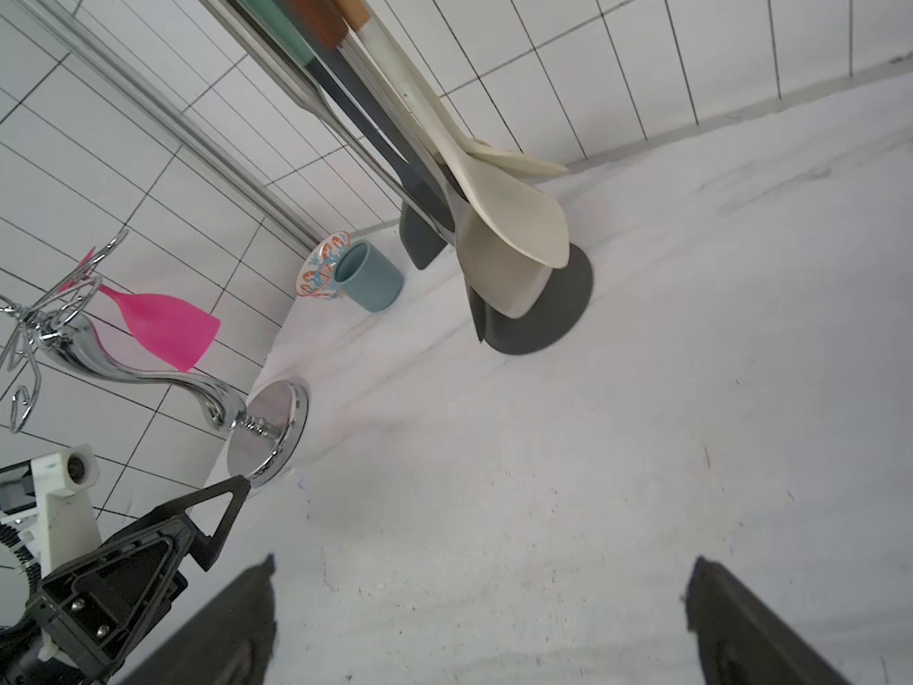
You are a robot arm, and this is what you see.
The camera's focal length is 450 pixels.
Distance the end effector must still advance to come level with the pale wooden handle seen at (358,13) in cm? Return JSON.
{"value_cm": 26.9}

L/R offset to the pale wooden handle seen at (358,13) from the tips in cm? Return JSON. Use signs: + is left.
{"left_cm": 7.9}

